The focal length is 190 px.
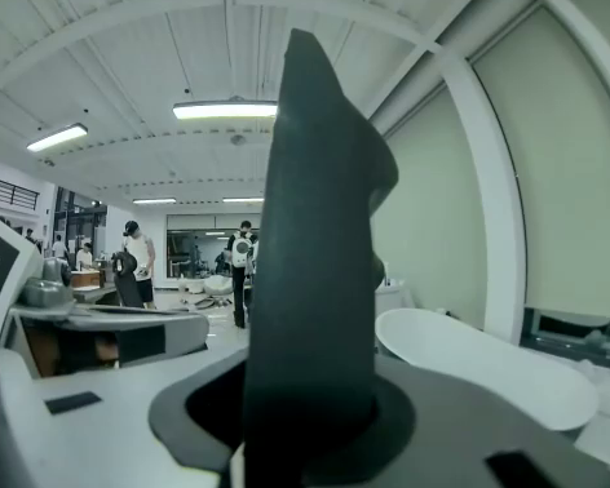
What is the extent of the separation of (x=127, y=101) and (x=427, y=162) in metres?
3.295

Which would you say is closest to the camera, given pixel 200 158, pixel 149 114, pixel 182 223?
pixel 149 114

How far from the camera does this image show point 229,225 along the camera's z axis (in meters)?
4.516

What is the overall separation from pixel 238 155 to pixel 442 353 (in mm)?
3708

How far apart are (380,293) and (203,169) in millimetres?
3790

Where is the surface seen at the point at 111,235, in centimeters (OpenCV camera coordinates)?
(-533.8, -23.3, 395.2)

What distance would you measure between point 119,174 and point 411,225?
5236mm

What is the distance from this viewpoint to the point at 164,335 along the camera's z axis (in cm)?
10.2

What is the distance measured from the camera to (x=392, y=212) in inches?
88.40

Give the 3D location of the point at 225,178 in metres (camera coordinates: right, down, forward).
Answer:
(-1.797, -1.501, 4.098)

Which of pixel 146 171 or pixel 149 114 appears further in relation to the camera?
pixel 146 171

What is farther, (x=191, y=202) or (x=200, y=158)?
(x=191, y=202)

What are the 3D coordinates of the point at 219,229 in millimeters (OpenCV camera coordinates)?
(-2089, -364, 4464)

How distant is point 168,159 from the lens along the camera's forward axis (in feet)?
9.375

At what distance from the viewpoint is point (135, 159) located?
2574mm

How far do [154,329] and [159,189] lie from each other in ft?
17.236

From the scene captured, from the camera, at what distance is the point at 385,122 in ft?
6.573

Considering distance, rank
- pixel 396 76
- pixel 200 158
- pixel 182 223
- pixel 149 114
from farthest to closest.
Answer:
pixel 182 223
pixel 200 158
pixel 149 114
pixel 396 76

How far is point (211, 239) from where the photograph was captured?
453.3 centimetres

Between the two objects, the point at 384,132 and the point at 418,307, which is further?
the point at 384,132

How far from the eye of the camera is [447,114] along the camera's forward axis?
134.7 centimetres

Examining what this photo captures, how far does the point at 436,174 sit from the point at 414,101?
32.00 inches

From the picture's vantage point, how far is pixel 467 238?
4.357 feet
